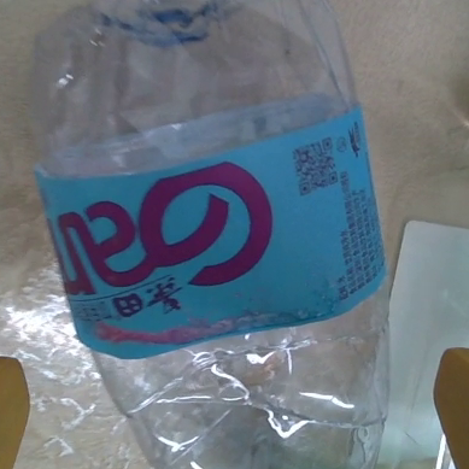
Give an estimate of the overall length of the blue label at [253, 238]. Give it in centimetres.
6.2
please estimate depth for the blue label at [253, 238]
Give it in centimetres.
8.1
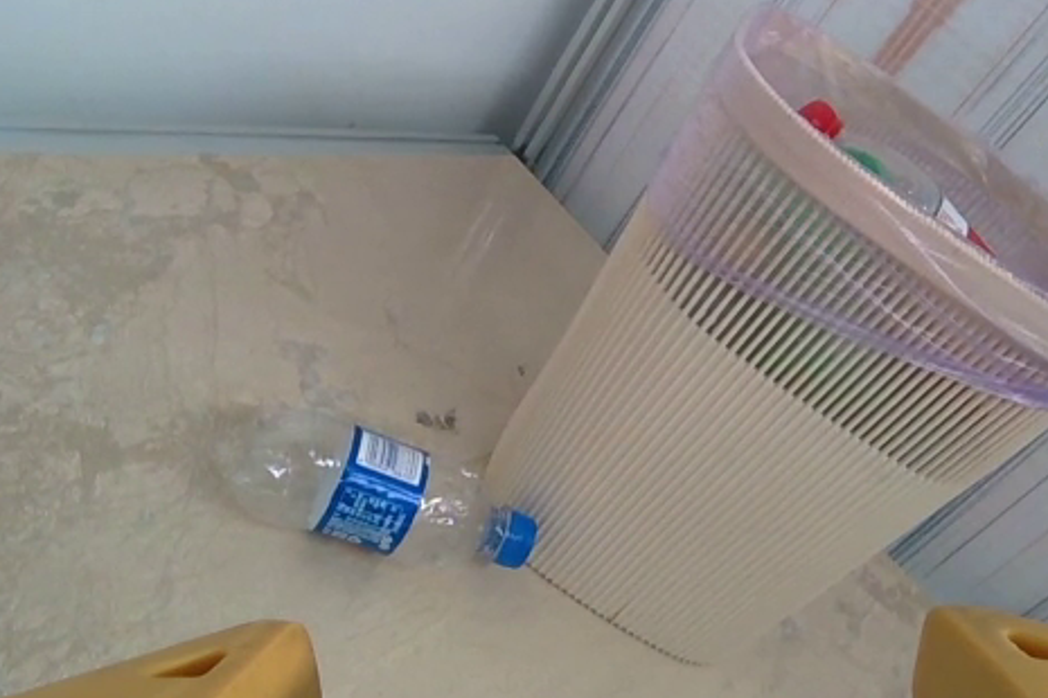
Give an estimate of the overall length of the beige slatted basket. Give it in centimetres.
37.0
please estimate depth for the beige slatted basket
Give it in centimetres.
40.9
